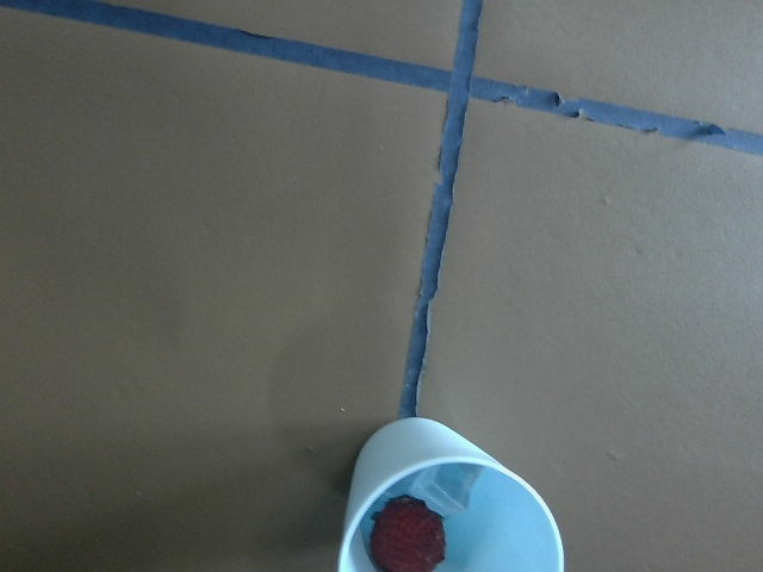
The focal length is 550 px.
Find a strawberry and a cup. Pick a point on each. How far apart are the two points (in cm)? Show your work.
Strawberry: pixel (408, 535), depth ≈ 23.8 cm
Cup: pixel (458, 526), depth ≈ 24.9 cm
Offset across the image ≈ 2.3 cm
Depth offset = 24.9 - 23.8 = 1.1 cm
Straight-line distance = √(offset across the image² + depth offset²) = √(2.3² + 1.1²) = 2.5 cm
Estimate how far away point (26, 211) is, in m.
0.24
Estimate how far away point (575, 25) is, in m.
0.26
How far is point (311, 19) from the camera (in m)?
0.25
